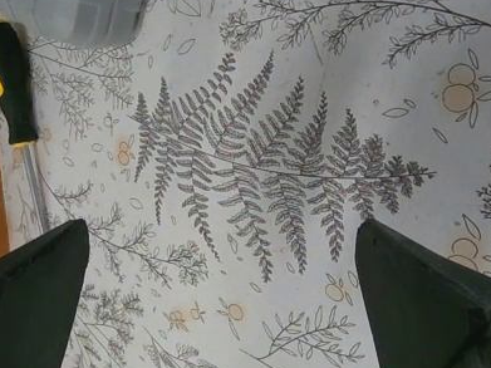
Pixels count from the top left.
Q: Of the two upright gridlines in a rule-of-thirds overlay, which one, left or right, is more distant from the thin metal shaft?
A: right
Q: If a perception system reported the thin metal shaft's side relative to the gripper in the camera view with left and right swapped by a bug, which side would it report, left or right?
A: right
